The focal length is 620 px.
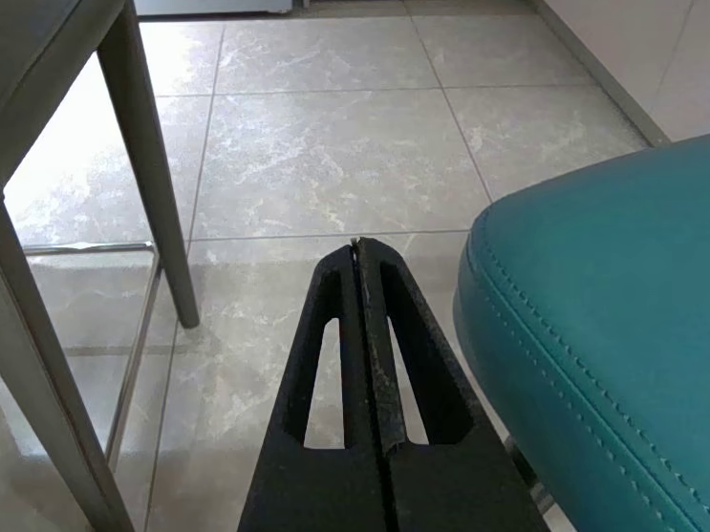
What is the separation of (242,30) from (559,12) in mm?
911

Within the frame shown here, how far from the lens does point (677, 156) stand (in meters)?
0.270

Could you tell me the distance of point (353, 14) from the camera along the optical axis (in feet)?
6.481

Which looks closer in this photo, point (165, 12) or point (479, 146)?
point (479, 146)

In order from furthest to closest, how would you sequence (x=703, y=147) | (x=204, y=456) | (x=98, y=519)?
(x=204, y=456), (x=98, y=519), (x=703, y=147)

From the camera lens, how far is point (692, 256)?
0.217 meters

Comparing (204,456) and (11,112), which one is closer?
(11,112)

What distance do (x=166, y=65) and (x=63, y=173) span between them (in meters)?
0.548

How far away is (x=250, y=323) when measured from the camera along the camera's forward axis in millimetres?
984

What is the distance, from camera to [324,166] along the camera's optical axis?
1.328 meters

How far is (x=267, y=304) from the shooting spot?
1015 mm

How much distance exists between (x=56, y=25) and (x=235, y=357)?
0.578 meters

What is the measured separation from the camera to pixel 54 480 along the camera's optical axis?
0.760 m

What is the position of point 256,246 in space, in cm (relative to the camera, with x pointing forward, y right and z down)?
(112.5, -18.2, -3.5)

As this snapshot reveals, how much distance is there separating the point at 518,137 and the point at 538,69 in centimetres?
36.0

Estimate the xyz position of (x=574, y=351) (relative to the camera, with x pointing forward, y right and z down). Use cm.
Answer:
(19.9, 6.9, 2.7)

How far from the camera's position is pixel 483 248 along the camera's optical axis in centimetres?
24.4
